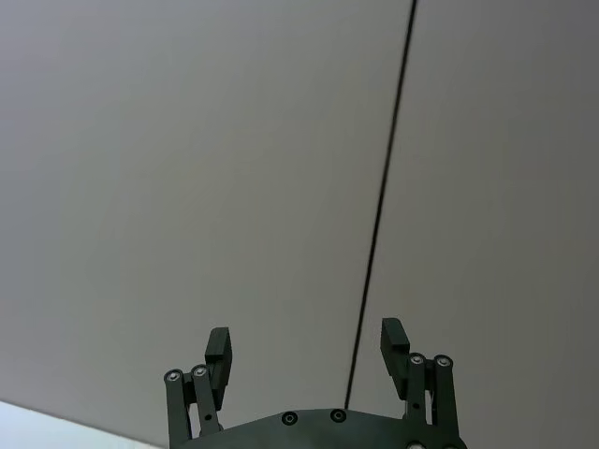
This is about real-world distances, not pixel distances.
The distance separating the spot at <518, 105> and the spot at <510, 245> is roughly 4.2 inches.
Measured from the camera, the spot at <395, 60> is 10.8 inches away.
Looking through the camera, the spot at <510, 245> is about 11.5 inches away.
